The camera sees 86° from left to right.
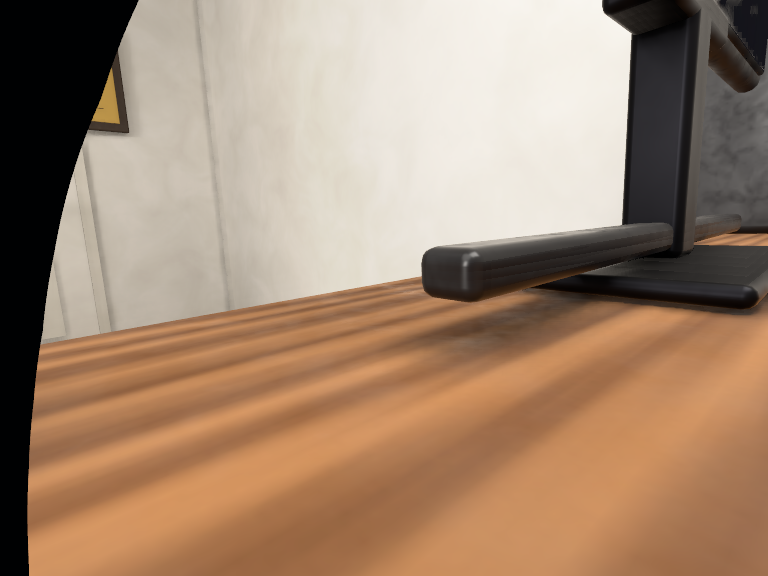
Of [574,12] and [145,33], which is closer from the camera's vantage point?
[574,12]

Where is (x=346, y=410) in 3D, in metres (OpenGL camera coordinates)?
(-0.013, -0.041, -0.137)

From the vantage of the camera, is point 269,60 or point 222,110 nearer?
point 269,60

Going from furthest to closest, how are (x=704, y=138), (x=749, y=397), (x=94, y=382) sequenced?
(x=704, y=138)
(x=94, y=382)
(x=749, y=397)

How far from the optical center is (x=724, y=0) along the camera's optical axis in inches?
15.20

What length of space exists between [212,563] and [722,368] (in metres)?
0.183

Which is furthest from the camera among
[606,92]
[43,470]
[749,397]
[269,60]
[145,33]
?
[145,33]

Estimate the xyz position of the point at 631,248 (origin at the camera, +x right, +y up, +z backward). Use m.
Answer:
(0.175, 0.028, -0.290)

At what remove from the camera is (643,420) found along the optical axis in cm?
12.2

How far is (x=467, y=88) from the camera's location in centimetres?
137.8

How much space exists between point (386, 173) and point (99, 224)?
2106mm

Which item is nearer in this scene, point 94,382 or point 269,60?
point 94,382

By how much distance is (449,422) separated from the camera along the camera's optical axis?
126 mm

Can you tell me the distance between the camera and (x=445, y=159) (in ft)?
4.883

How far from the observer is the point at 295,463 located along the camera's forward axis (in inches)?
4.27

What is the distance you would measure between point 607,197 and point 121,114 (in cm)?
292.2

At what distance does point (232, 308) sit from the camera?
327.5 centimetres

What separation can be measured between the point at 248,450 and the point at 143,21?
3.565 m

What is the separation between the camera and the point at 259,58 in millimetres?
2389

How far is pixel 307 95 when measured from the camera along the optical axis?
81.89 inches

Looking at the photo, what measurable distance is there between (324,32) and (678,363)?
216.0 cm

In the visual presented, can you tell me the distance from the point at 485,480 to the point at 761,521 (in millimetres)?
53

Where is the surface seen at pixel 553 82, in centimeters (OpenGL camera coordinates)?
(48.2, 58.4, -116.5)
